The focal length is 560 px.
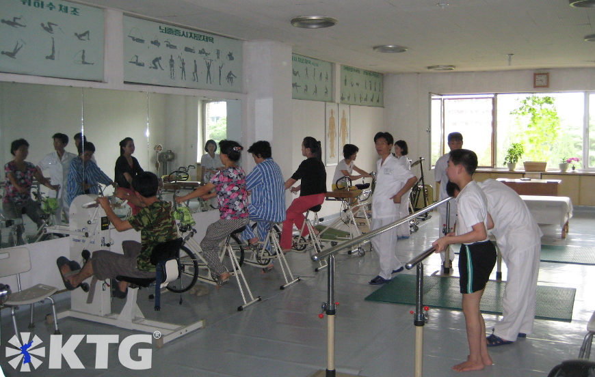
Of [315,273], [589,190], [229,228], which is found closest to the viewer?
[229,228]

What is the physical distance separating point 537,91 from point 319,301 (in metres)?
8.89

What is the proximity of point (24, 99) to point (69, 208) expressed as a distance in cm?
104

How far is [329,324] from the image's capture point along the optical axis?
10.6 ft

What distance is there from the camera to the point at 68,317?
4.81 metres

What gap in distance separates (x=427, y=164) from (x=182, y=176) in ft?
24.1

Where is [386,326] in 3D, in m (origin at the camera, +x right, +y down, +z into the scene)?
(0.73, 1.14, 4.62)

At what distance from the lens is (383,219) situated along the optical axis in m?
5.86

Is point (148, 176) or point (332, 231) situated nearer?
point (148, 176)

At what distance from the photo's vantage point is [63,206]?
537cm

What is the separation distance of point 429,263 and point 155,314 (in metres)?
3.57

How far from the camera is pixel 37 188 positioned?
16.8 ft

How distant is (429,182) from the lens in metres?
12.8

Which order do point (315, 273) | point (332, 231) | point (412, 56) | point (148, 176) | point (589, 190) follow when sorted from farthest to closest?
point (589, 190)
point (412, 56)
point (332, 231)
point (315, 273)
point (148, 176)

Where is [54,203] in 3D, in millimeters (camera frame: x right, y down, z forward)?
(-2289, 145, 5289)

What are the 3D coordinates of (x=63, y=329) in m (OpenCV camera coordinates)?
(-1.88, 1.13, 4.51)

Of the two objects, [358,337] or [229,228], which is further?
[229,228]

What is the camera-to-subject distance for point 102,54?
5.71m

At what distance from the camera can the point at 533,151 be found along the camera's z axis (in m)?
12.4

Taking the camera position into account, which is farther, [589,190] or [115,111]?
[589,190]

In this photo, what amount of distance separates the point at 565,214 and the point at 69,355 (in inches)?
284

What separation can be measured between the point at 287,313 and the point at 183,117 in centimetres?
299

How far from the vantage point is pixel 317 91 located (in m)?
10.0
